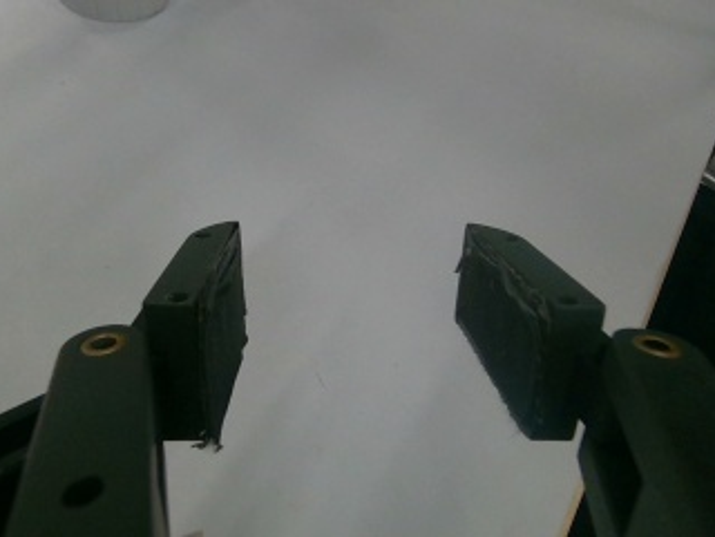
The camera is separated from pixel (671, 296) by 0.295 m.
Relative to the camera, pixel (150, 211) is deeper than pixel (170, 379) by 0.113 m.
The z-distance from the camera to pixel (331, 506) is 0.160 m.
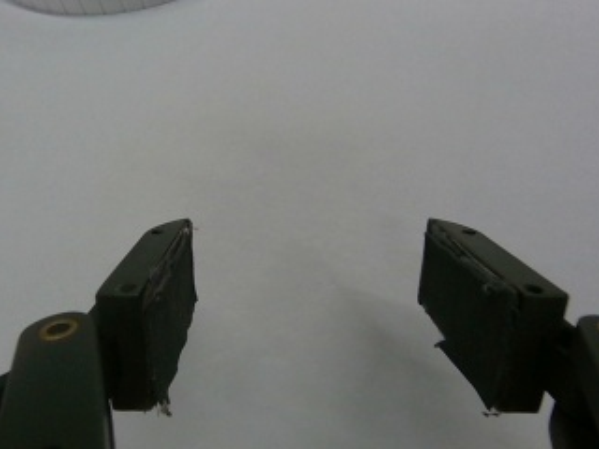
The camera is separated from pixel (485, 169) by 0.155 m.
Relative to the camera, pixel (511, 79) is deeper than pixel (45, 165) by 0.029 m.
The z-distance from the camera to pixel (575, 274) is 0.135 m.
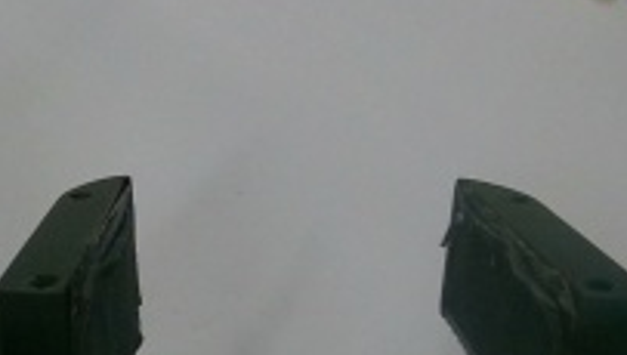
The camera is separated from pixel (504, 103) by 0.218 m.
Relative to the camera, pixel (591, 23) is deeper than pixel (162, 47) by 0.032 m.
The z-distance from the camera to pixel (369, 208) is 0.194 m.
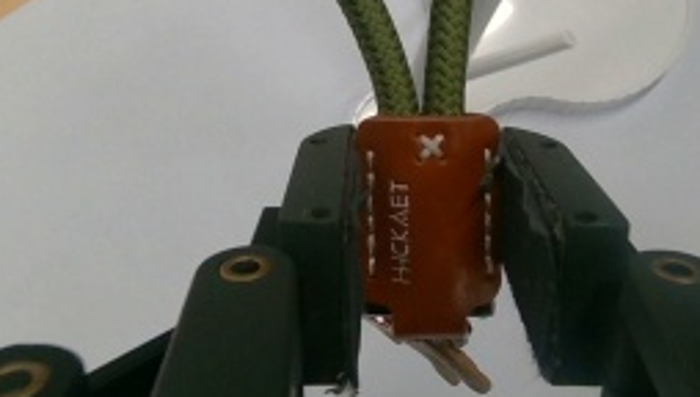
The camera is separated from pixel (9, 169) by 0.303 m.
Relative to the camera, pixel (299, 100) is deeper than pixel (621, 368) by 0.252 m.
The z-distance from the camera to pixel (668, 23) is 0.344 m.
